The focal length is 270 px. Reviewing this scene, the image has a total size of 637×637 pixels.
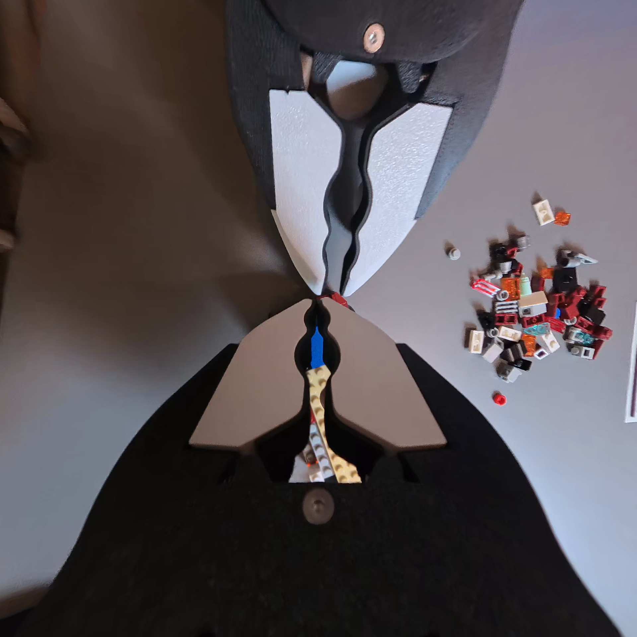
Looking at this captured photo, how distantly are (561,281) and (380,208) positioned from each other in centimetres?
16.9

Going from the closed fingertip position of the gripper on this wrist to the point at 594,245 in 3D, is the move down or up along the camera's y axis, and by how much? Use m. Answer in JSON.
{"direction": "up", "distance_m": 0.046}

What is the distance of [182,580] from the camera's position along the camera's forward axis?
0.041m

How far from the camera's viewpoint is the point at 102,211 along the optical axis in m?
0.157

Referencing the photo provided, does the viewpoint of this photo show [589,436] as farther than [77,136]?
Yes

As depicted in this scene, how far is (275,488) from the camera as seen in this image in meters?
0.052

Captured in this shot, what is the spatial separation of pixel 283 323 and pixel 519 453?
0.729 feet

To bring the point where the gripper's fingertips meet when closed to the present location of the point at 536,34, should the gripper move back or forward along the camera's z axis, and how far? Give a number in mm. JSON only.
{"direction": "forward", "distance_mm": 33}

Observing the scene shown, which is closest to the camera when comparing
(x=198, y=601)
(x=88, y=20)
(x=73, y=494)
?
(x=198, y=601)

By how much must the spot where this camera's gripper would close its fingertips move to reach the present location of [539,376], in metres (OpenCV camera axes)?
(0.168, 0.052, 0.059)

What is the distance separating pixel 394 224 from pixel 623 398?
253mm

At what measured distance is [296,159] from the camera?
0.105 metres

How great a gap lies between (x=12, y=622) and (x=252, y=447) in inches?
10.15

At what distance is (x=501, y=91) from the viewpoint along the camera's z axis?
17.8 centimetres

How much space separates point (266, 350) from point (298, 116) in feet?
0.277

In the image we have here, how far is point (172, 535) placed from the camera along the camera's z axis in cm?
4.6

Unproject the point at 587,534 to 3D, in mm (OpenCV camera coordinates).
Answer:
(224, 179, 222)

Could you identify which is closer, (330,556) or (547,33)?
(330,556)

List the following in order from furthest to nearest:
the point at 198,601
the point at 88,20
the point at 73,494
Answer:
the point at 73,494 > the point at 88,20 > the point at 198,601

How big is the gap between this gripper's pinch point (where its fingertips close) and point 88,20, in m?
0.200

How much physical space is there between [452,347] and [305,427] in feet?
0.509

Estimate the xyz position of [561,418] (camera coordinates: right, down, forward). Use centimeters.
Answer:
(19.0, 7.8, 20.9)

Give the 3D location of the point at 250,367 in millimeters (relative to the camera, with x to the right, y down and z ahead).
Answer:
(-22, 16, 86)

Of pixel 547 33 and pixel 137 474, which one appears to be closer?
pixel 137 474

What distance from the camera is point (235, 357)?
0.296 ft

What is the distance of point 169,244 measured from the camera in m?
0.163

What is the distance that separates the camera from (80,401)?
165 millimetres
